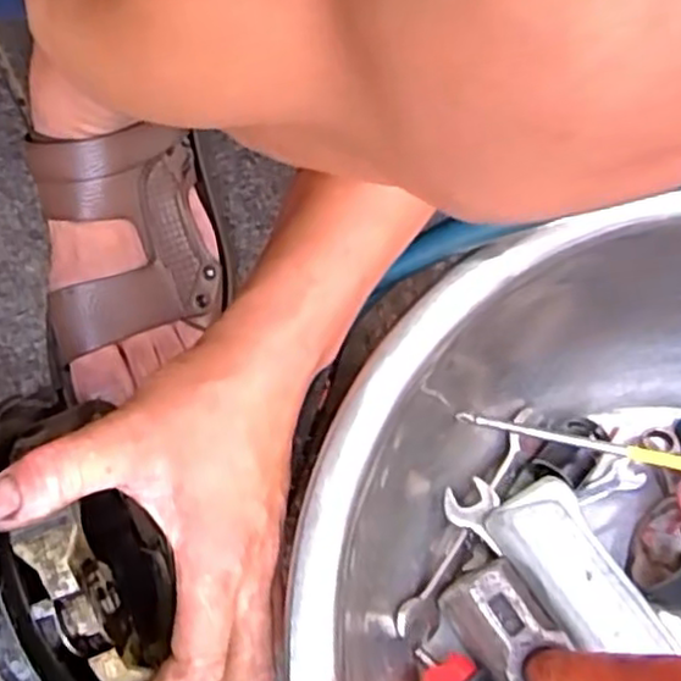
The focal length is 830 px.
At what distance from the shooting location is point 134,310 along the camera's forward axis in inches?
17.12

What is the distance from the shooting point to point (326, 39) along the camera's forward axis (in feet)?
0.441

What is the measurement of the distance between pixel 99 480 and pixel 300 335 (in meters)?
0.094

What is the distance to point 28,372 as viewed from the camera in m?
0.465

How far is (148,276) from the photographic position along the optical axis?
43.6 centimetres

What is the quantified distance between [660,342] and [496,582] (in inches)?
6.83

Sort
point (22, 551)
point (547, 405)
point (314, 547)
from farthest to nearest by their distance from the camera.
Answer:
point (547, 405) → point (314, 547) → point (22, 551)

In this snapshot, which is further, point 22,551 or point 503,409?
point 503,409

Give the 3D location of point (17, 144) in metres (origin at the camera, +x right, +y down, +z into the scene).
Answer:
(-0.202, -0.122, 0.507)

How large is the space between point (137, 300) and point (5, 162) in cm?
15.1

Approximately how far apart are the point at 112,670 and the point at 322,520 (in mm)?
97

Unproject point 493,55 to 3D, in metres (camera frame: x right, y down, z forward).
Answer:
(0.018, -0.034, 0.103)

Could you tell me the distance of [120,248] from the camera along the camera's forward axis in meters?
0.429

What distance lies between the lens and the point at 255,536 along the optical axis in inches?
12.16

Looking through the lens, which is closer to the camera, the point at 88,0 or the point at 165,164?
the point at 88,0

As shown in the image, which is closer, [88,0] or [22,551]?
[88,0]

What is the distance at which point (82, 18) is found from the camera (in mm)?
156

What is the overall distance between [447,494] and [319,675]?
16.7cm

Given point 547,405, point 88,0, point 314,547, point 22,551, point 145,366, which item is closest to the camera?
point 88,0

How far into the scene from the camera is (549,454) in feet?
1.525

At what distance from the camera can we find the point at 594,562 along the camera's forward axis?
1.411ft

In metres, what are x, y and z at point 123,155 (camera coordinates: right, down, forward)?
(-0.114, -0.097, 0.430)

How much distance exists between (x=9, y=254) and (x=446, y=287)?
0.274 metres
